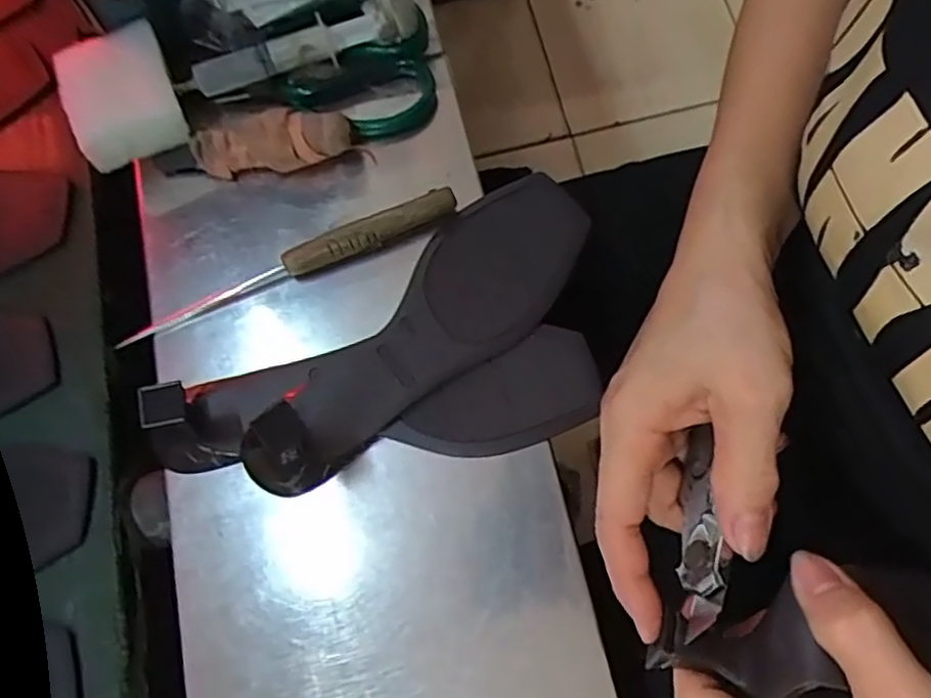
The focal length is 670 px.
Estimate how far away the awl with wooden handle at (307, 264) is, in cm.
37.1
